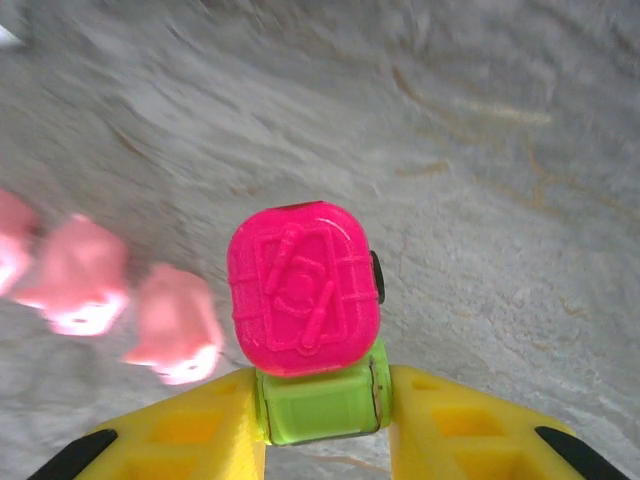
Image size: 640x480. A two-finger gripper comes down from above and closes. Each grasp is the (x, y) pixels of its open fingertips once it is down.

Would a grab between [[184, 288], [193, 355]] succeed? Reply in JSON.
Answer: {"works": false, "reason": "too_narrow"}

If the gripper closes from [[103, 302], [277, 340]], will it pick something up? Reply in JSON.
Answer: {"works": false, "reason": "blocked"}

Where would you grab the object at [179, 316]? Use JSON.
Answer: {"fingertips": [[120, 375], [247, 272]]}

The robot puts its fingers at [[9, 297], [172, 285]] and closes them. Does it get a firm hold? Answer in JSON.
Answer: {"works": false, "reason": "blocked"}

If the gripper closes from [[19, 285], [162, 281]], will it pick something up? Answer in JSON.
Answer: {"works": false, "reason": "blocked"}

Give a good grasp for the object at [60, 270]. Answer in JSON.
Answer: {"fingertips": [[83, 377], [99, 179]]}

